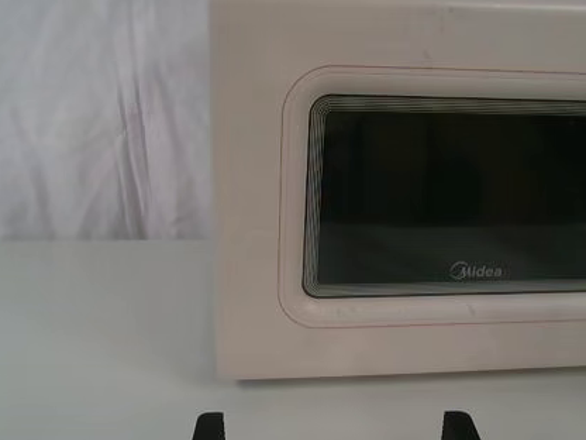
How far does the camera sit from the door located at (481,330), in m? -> 0.368
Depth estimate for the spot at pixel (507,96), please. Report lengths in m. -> 0.312
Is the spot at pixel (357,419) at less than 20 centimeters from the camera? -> no
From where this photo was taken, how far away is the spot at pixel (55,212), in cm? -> 66.8
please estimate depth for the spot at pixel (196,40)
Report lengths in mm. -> 625
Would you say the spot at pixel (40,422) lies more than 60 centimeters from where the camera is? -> no
